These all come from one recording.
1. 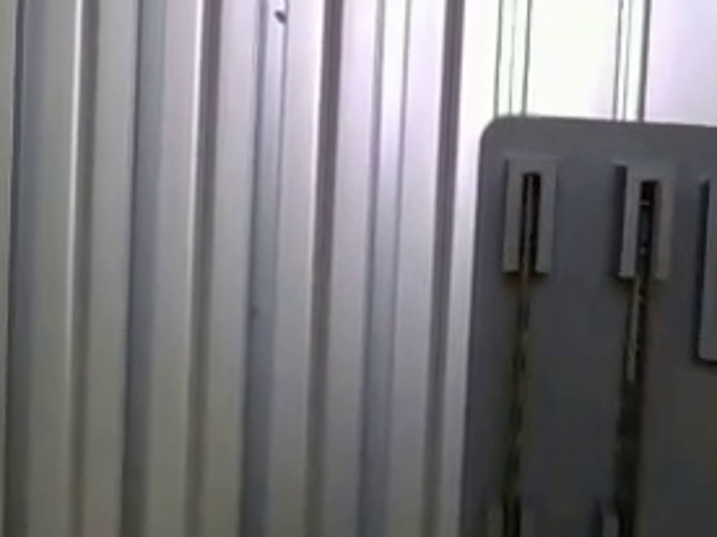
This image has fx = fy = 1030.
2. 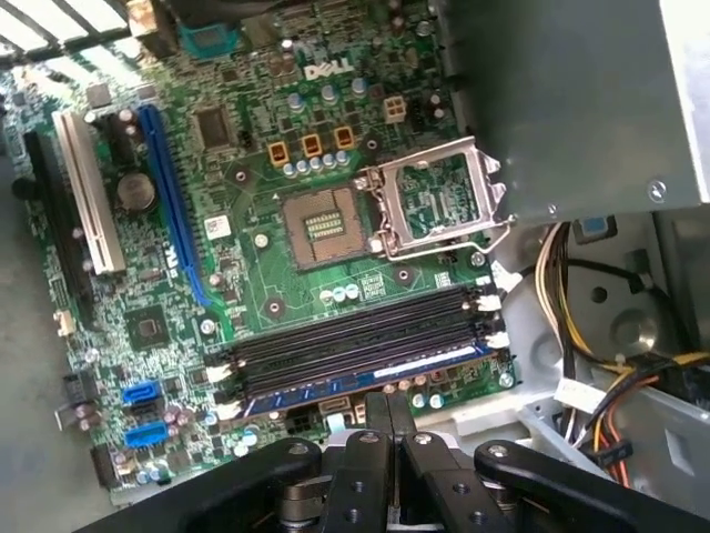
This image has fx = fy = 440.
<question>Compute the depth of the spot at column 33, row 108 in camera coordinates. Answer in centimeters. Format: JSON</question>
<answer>{"answer_cm": 23.5}</answer>
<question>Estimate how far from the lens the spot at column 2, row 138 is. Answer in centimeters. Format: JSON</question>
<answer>{"answer_cm": 23.6}</answer>
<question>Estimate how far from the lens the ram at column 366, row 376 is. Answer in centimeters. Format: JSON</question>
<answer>{"answer_cm": 22.6}</answer>
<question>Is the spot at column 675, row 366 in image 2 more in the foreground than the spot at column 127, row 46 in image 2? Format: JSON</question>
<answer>{"answer": true}</answer>
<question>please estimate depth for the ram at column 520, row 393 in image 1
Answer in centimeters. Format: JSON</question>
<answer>{"answer_cm": 32.8}</answer>
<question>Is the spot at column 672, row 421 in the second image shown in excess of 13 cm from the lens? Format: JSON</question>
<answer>{"answer": true}</answer>
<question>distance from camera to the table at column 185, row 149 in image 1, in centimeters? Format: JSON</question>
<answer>{"answer_cm": 34.9}</answer>
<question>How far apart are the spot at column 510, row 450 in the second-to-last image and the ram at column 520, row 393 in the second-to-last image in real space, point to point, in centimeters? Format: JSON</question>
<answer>{"answer_cm": 1.9}</answer>
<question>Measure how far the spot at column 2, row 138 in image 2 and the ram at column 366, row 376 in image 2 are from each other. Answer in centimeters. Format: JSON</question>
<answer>{"answer_cm": 23.5}</answer>
